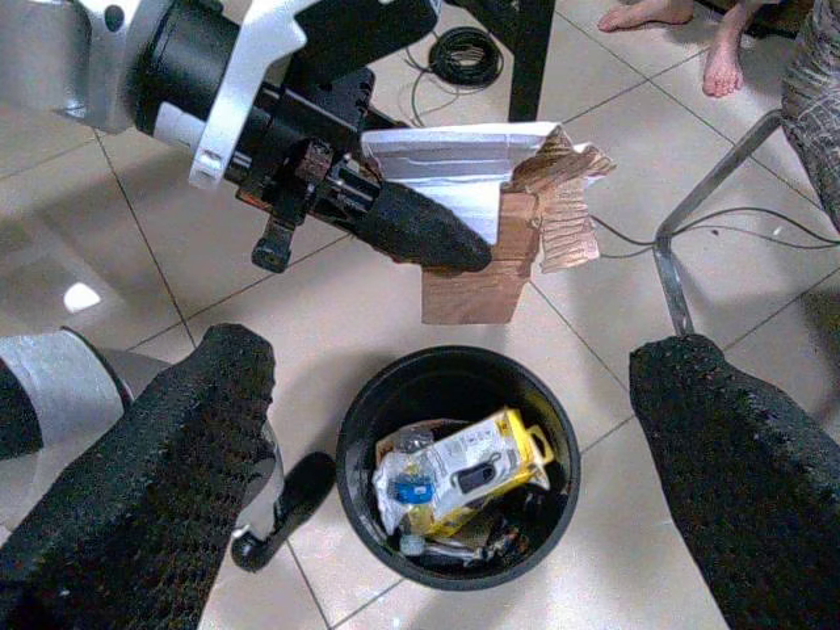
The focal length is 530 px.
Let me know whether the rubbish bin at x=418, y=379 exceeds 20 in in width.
no
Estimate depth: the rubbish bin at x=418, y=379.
roughly 63.7 cm
